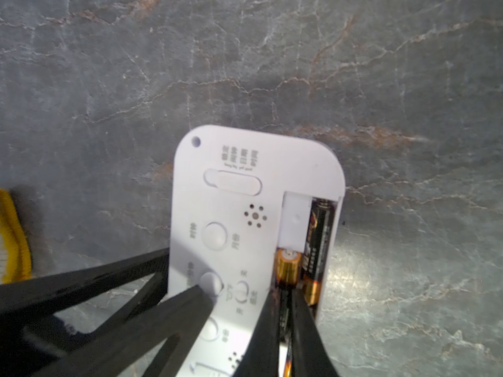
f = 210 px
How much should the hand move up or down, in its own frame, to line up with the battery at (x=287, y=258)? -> 2.1 cm up relative to the gripper axis.
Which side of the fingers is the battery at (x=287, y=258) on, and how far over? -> Roughly 0.1 cm right for the battery at (x=287, y=258).
